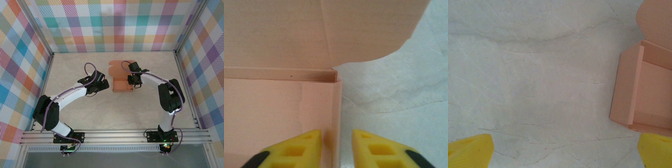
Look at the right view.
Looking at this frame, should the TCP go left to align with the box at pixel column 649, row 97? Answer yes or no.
No.
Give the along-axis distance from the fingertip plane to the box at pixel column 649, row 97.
12.9 centimeters.
